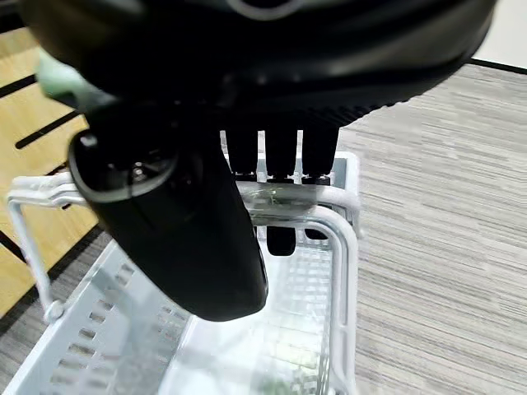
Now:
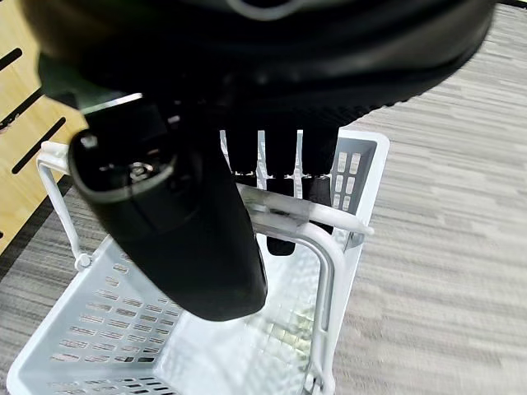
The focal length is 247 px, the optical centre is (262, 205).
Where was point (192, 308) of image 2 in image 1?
on the gripper
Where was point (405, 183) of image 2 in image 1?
[469, 259]
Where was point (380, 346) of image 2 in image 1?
out of view
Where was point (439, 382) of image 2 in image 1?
out of view
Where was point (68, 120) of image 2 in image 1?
hidden
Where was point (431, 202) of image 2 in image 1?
[503, 285]
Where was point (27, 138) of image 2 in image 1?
hidden
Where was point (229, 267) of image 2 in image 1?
on the gripper
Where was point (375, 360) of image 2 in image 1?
out of view
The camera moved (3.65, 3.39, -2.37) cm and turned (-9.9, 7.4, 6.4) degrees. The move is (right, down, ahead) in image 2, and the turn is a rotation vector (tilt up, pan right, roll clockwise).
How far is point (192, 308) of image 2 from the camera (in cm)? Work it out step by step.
Same point in image 1: it moves with the camera, so can't triangulate
Depth ~ 9.0 cm
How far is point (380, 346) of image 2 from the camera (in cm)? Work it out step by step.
Same point in image 1: out of view, so can't triangulate
Depth ~ 56.2 cm
